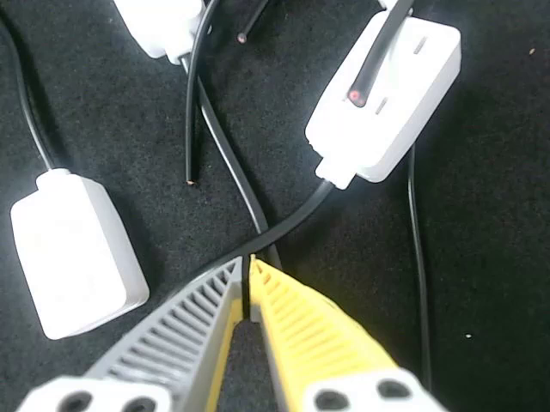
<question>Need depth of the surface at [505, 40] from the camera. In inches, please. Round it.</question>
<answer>~6 inches</answer>
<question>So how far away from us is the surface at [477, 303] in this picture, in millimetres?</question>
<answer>~131 millimetres</answer>
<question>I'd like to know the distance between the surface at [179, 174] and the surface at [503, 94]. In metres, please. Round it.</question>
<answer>~0.12 metres</answer>
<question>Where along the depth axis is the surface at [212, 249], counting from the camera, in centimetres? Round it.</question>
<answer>~14 centimetres</answer>
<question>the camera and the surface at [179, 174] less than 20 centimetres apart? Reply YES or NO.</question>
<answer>YES</answer>
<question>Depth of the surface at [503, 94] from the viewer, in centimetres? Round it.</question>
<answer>~14 centimetres</answer>
